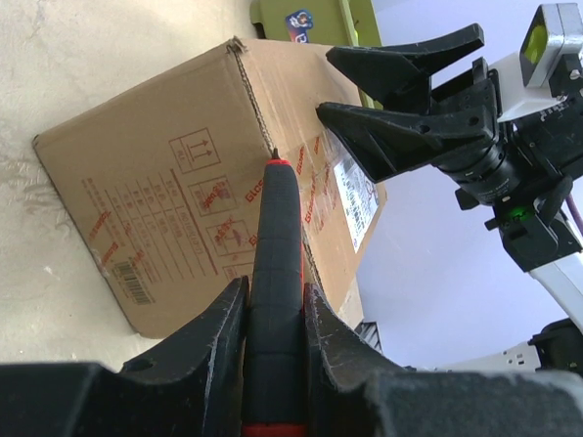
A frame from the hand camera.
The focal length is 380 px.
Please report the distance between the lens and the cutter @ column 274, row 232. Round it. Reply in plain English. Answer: In camera coordinates, the cutter @ column 274, row 232 has a depth of 14 centimetres.
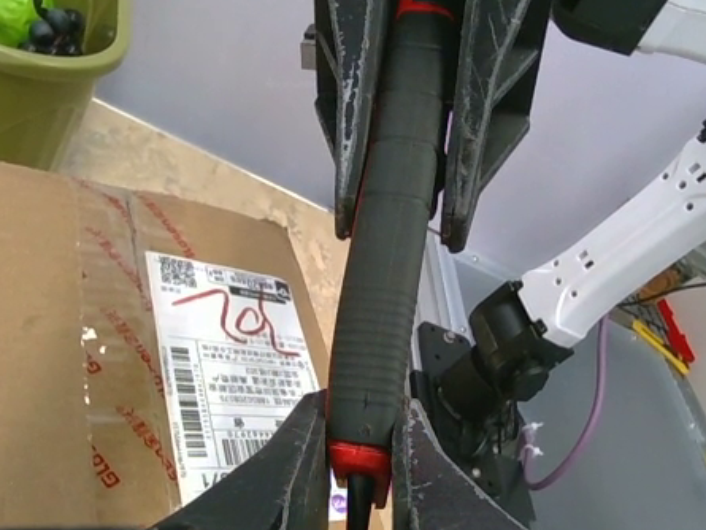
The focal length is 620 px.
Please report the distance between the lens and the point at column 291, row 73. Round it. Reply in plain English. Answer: In camera coordinates, the point at column 291, row 73 has a depth of 70 centimetres.
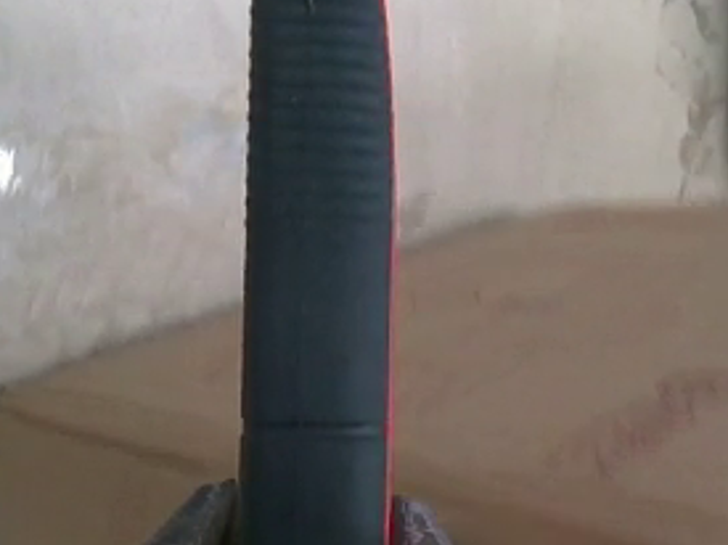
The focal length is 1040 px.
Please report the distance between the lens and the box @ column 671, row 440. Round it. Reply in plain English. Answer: In camera coordinates, the box @ column 671, row 440 has a depth of 16 centimetres.
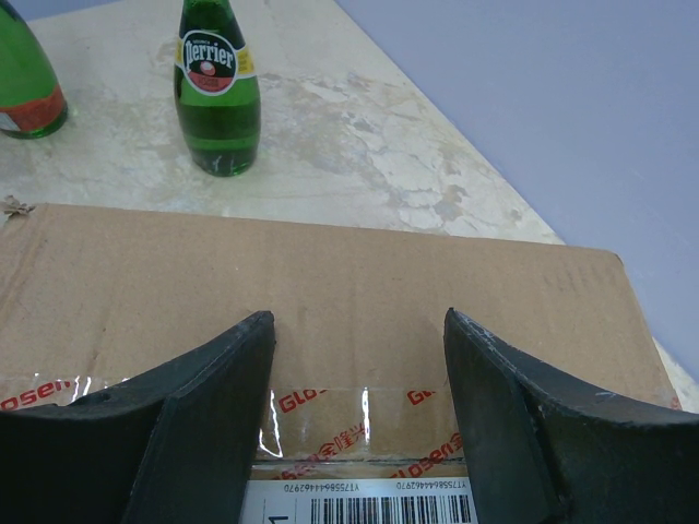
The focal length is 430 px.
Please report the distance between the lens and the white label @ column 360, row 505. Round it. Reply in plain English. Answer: In camera coordinates, the white label @ column 360, row 505 has a depth of 12 centimetres.
